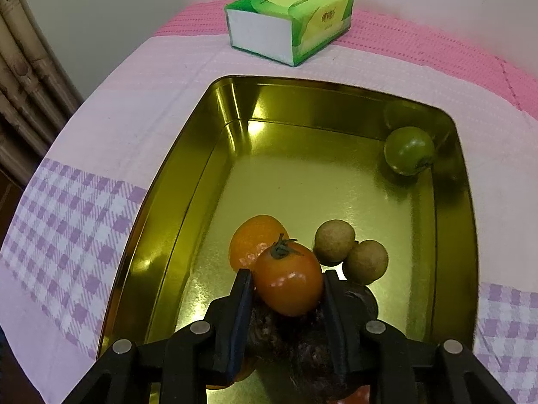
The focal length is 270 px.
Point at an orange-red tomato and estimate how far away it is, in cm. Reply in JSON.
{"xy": [287, 273], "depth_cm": 10.0}
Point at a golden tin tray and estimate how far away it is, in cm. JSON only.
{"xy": [287, 149], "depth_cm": 19.5}
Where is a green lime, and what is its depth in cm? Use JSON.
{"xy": [409, 146], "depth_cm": 16.0}
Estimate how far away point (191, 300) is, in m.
0.149
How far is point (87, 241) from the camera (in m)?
0.168
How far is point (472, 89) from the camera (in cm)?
23.7
